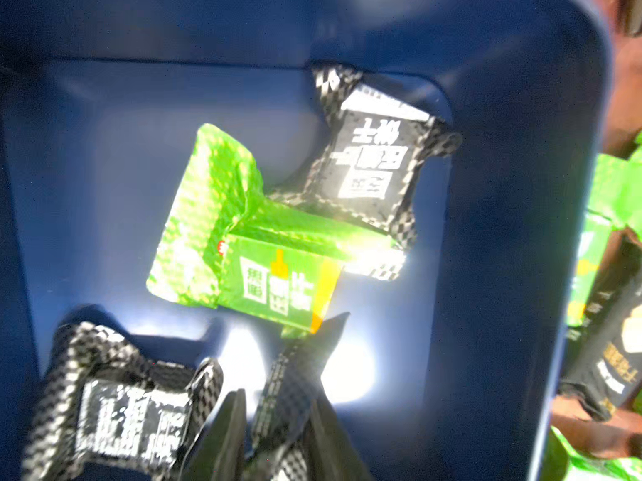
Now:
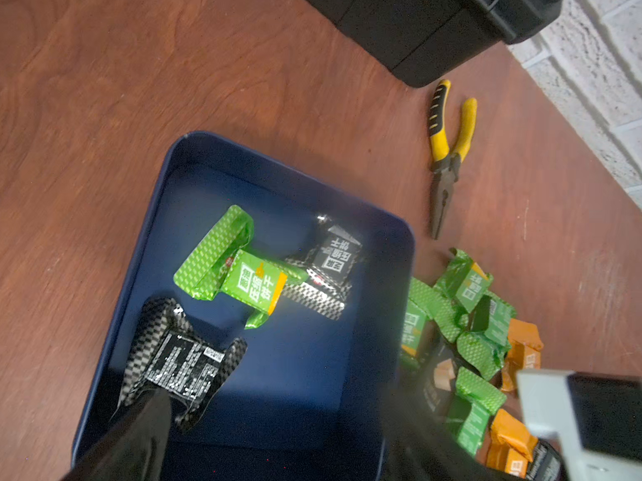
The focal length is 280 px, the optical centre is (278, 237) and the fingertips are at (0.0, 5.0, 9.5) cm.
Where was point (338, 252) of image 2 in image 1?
[374, 152]
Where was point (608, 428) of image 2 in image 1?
out of view
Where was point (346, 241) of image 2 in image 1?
[391, 119]
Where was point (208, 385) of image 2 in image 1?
[176, 439]
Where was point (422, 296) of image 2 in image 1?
[600, 186]
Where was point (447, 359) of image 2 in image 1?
out of view
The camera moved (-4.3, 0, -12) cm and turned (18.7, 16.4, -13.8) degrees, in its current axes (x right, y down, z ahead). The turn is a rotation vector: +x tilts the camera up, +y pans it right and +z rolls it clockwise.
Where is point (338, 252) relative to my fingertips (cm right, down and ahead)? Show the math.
In image 1: (374, 152)
Lens distortion: small
Without the rotation = (374, 152) rotated by (-18.7, -16.4, 13.8) degrees = (294, 261)
Parallax in x = 294 − 338 = -44 px
Pixels from centre = 294 − 278 = 16 px
Depth = (focal length × move right − pixels from centre × move ahead) ÷ parallax = (280 × (-4.3) − 16 × (-12)) ÷ (-44) = (-1204 − (-192)) ÷ (-44) = -1012 ÷ (-44) = 23.0 cm
Right of the camera = (x − centre x) × depth ÷ focal length = (338 − 278) × 23.0 ÷ 280 = 4.9 cm
Down from the camera = (y − centre y) × depth ÷ focal length = (252 − 237) × 23.0 ÷ 280 = 1.2 cm
Offset = (right, down, depth) − fingertips = (4.9, 1.2, 23.0) − (0.0, 5.0, 9.5) = (4.9, -3.8, 13.5) cm
Between the fingers? no
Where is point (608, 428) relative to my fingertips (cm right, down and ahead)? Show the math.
In image 1: out of view, so can't triangulate
Depth by eye ≈ 13.0 cm
Right of the camera ≈ 15.4 cm
Down from the camera ≈ 8.3 cm
Offset = (right, down, depth) − fingertips = (15.4, 8.3, 13.0) − (0.0, 5.0, 9.5) = (15.4, 3.3, 3.5) cm
Between the fingers? no
